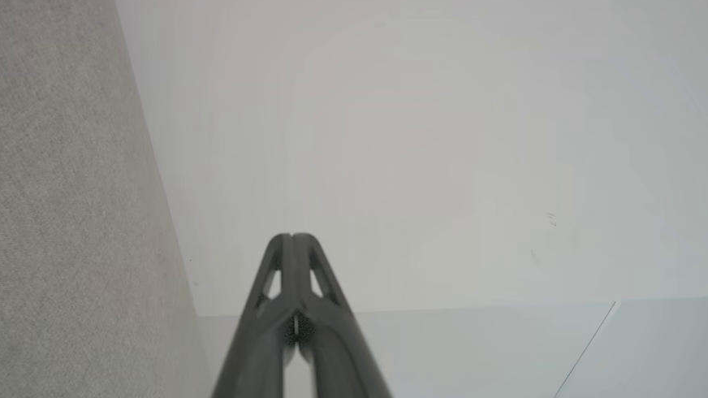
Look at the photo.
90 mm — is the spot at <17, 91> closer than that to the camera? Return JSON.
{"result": false}
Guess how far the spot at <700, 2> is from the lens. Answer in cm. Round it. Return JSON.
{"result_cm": 51}
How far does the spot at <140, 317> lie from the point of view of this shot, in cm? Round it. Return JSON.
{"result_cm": 33}
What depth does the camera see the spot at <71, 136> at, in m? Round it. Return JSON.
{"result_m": 0.24}
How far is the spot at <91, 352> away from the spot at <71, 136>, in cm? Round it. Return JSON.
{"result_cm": 15}
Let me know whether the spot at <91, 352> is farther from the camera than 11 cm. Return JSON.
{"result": true}
